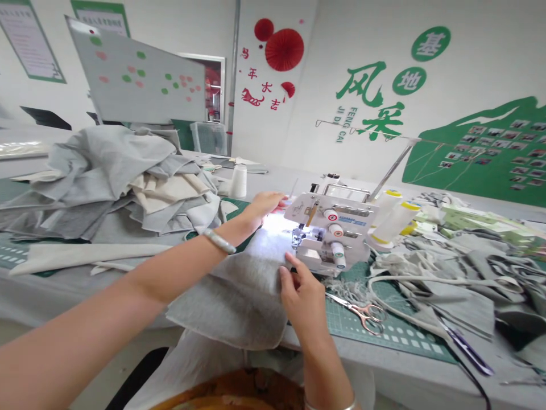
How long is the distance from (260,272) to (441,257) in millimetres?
575

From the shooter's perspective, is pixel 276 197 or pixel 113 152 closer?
pixel 276 197

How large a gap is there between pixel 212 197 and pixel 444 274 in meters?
0.676

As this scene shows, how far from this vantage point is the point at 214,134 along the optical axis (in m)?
2.761

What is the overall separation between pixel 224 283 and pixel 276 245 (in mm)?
147

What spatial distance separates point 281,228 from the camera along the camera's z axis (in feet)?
1.338

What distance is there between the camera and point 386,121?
257.2 cm

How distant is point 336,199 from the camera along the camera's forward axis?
32.5cm

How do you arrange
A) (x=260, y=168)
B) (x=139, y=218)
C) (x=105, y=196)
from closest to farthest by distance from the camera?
(x=105, y=196), (x=139, y=218), (x=260, y=168)

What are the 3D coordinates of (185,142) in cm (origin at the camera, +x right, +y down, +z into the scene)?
(-125.1, -118.6, 252.5)

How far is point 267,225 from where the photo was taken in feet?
1.359

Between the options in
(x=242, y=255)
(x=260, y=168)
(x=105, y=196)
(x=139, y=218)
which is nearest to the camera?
(x=242, y=255)

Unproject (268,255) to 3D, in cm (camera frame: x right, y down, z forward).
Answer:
(-0.8, 12.2, 32.7)

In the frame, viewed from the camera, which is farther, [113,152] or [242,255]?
[113,152]

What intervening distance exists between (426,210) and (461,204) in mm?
404

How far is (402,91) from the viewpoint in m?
2.247

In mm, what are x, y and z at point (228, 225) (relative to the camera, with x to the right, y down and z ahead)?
(-75, 46, 300)

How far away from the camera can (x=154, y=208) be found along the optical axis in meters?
0.423

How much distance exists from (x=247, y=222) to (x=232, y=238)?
1.68 inches

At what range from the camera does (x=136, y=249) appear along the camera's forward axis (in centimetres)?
38.8

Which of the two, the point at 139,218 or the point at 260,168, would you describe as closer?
the point at 139,218

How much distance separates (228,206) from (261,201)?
1.069 ft

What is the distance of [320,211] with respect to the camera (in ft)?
1.104
